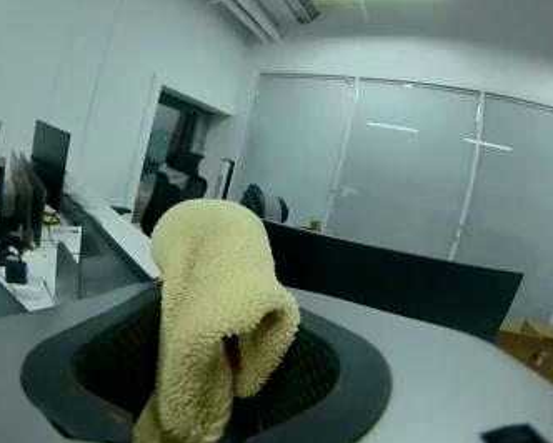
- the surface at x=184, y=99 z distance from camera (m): 2.3
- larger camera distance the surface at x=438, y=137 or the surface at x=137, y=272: surface at x=438, y=137
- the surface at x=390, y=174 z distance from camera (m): 2.3
